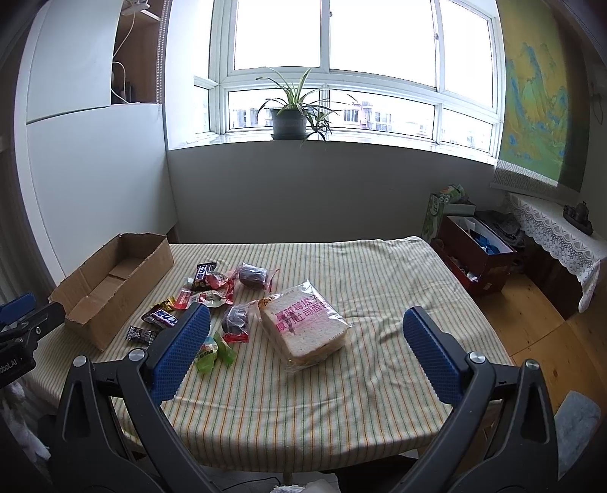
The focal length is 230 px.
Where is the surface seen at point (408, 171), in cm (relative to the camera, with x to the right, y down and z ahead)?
(42.7, -27.6, 86.1)

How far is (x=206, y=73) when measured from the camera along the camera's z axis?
1.136 metres

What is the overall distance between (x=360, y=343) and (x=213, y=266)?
0.964ft

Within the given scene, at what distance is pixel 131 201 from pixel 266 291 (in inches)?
22.60

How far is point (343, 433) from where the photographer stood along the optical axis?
6.90 inches

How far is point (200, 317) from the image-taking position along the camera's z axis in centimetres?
9.5

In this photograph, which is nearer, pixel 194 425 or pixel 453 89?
pixel 194 425

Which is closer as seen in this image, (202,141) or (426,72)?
(202,141)

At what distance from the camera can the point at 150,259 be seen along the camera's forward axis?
346 mm

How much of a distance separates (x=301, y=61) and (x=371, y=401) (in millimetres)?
1725

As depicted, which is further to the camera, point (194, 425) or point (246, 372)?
point (246, 372)

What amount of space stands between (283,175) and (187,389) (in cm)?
77.3

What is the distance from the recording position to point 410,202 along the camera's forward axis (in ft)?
3.038

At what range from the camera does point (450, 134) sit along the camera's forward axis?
147.8cm

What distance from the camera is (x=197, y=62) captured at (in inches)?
38.46

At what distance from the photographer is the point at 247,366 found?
25.1cm

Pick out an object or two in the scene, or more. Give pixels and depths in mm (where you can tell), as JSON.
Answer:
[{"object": "dark chocolate bar", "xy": [160, 315], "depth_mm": 289}, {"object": "empty cardboard box", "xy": [109, 281], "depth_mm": 361}, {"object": "lace-covered shelf", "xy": [553, 234]}, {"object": "potted plant", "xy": [288, 113], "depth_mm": 752}, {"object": "table", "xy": [378, 273], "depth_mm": 421}, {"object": "green candy", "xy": [213, 350], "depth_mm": 244}]

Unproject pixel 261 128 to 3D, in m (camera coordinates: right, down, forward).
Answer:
(-0.290, -0.756, 1.458)
